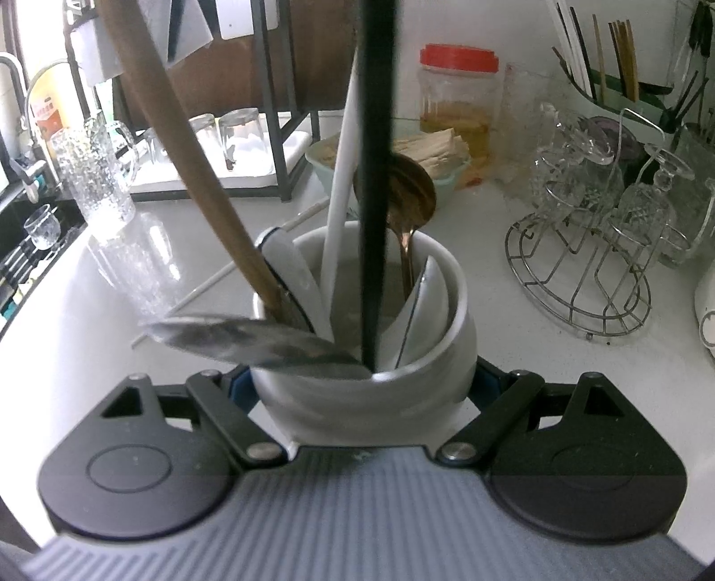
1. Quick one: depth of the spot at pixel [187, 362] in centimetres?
22.0 centimeters from the camera.
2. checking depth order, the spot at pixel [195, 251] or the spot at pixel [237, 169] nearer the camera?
Looks like the spot at pixel [195, 251].
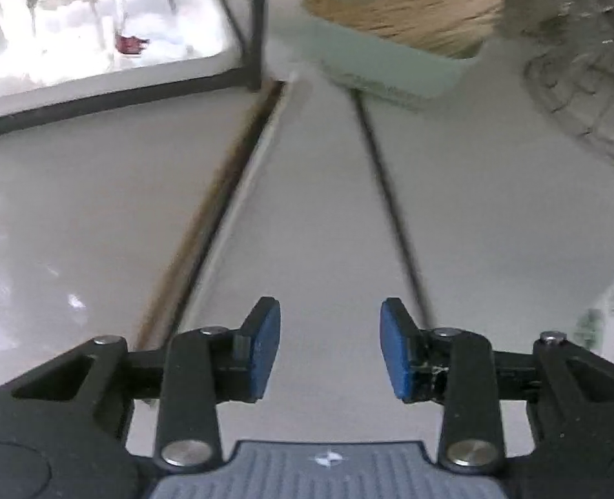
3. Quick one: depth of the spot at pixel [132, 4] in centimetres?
31.2 centimeters from the camera.
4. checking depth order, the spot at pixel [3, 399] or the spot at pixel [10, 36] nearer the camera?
Looks like the spot at pixel [3, 399].
